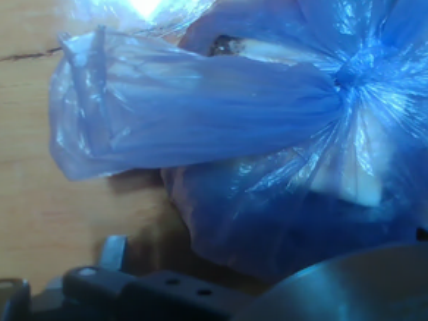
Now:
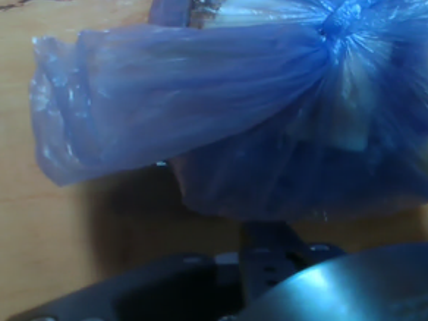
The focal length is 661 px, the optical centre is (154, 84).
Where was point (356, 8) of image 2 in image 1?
[370, 57]
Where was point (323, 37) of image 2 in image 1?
[337, 87]
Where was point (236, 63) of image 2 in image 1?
[249, 89]
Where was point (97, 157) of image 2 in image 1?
[108, 147]
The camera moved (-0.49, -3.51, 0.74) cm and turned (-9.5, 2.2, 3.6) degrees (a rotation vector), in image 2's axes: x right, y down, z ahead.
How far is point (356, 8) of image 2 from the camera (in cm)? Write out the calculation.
In image 1: (370, 57)
Lens distortion: small
Corrected for the turn = (370, 57) rotated by (9.5, -2.2, -3.6) degrees = (341, -67)
Shift in y = -67 - 8 = -75 px
Pixels from centre = -67 - 84 = -151 px
Depth = (focal length * move down - pixels from centre * move ahead) / shift = (661 * (-3.51) - (-151) * 0.74) / (-75) = (-2320.11 - (-111.74)) / (-75) = -2208.37 / (-75) = 29.4 cm
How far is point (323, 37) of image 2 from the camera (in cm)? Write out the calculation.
In image 1: (337, 87)
Lens distortion: small
Corrected for the turn = (337, 87) rotated by (9.5, -2.2, -3.6) degrees = (309, -34)
Shift in y = -34 - 37 = -71 px
Pixels from centre = -34 - 84 = -118 px
Depth = (focal length * move down - pixels from centre * move ahead) / shift = (661 * (-3.51) - (-118) * 0.74) / (-71) = (-2320.11 - (-87.32)) / (-71) = -2232.79 / (-71) = 31.4 cm
